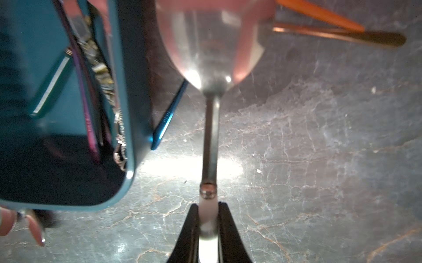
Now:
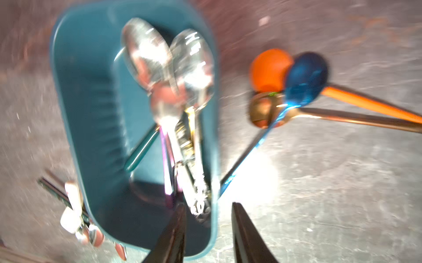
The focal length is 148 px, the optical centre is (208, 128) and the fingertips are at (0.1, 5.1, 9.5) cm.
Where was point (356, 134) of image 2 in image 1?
[297, 48]
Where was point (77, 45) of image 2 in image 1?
out of view
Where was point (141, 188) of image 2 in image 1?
[58, 144]
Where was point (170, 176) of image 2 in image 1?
[92, 119]
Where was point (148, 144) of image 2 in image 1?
[61, 77]
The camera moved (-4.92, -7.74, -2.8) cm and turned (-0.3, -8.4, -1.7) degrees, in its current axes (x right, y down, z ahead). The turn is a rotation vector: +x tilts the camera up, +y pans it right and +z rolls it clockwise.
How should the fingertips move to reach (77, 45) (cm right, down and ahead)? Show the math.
Match in image 1: out of view, so can't triangulate
Depth ≈ 14.9 cm
Right of the camera ≈ -13.2 cm
Down from the camera ≈ -7.8 cm
Offset = (right, down, depth) − fingertips = (-13.2, -7.8, 14.9) − (0.1, 5.1, 9.5) = (-13.3, -12.9, 5.4) cm
Between the fingers? no
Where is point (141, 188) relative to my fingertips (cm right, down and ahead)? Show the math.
Match in image 1: (58, 144)
Lens distortion: small
Corrected for the turn = (58, 144) rotated by (0.3, 8.4, 1.7) degrees = (96, 138)
Parallax in y = 138 − 188 = -50 px
Pixels from centre = 138 − 128 = 10 px
Depth = (focal length × move down − pixels from centre × move ahead) / parallax = (148 × (-7.74) − 10 × (-2.8)) / (-50) = (-1145.52 − (-28)) / (-50) = -1117.52 / (-50) = 22.4 cm
Right of the camera ≈ -10.2 cm
Down from the camera ≈ 8.5 cm
Offset = (right, down, depth) − fingertips = (-10.2, 8.5, 22.4) − (0.1, 5.1, 9.5) = (-10.3, 3.4, 12.9) cm
Between the fingers? no
